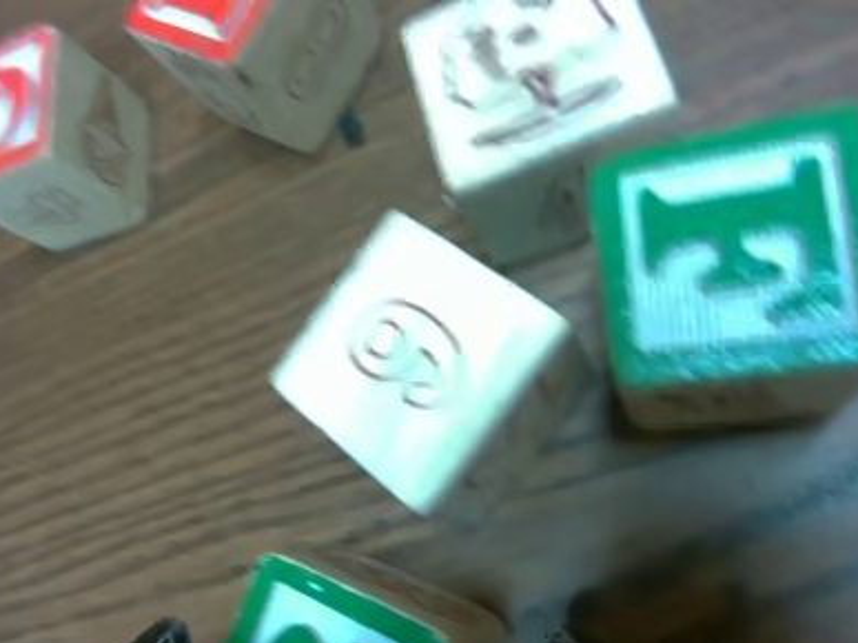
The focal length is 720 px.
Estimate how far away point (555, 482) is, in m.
0.11
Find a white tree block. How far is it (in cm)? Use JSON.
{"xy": [431, 369], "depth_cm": 9.2}
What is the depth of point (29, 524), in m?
0.15
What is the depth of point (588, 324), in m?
0.12
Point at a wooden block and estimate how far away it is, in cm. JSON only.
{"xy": [43, 156], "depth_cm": 13.2}
